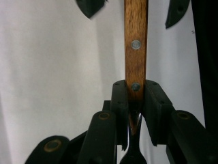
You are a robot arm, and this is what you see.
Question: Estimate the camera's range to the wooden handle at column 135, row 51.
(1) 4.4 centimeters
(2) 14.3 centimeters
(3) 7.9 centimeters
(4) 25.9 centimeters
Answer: 3

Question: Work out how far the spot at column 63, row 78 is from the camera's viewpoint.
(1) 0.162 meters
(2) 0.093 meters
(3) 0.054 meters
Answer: 1

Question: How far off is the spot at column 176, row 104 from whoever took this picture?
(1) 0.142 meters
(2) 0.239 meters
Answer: 1

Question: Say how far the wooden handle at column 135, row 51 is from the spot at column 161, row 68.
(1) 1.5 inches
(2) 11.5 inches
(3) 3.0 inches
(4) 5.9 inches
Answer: 3

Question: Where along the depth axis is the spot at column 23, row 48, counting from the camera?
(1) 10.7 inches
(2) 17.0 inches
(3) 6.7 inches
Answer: 3

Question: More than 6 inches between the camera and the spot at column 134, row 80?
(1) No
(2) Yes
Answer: 1

